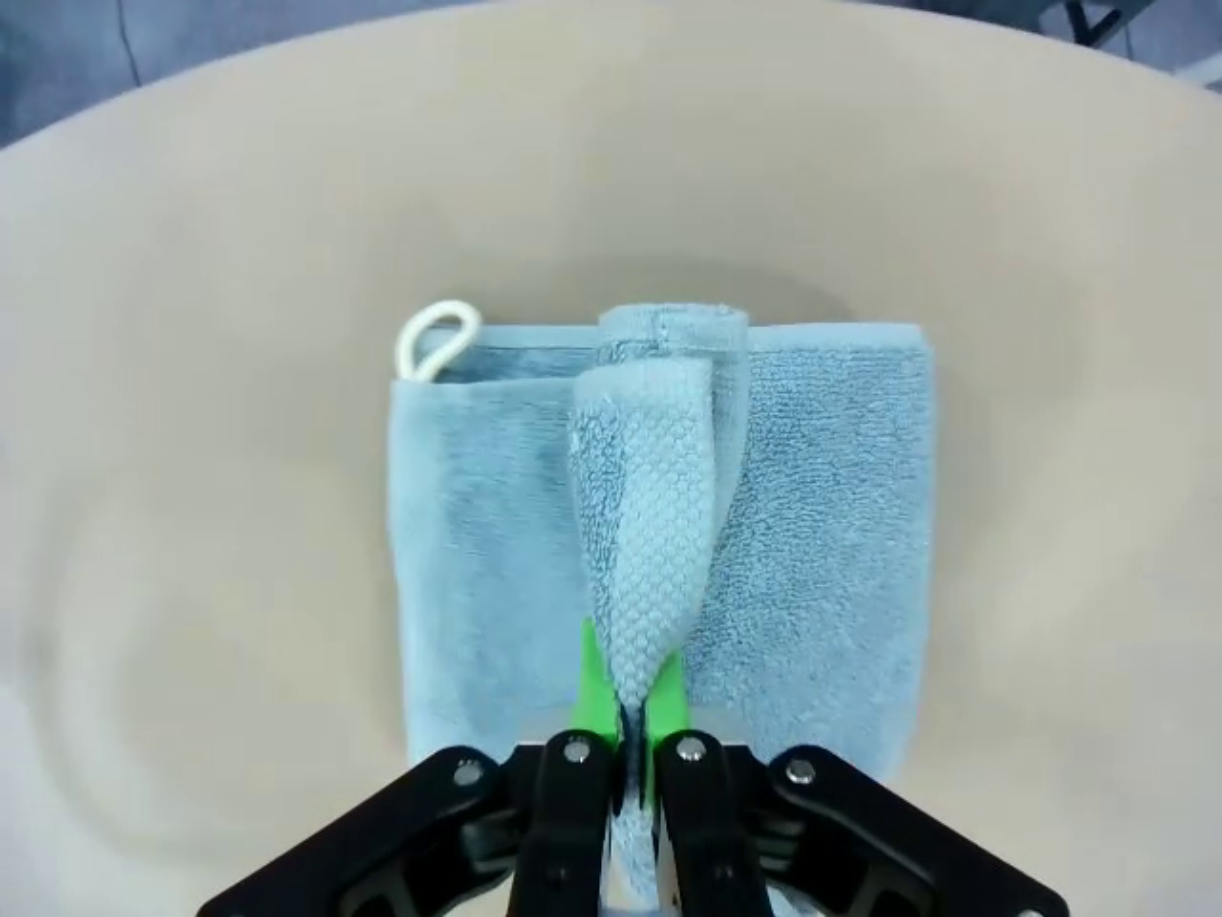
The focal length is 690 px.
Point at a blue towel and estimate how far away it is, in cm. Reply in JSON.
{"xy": [684, 476], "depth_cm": 12.9}
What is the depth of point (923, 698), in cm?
25.0
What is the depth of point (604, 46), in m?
0.207
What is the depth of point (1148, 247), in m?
0.215
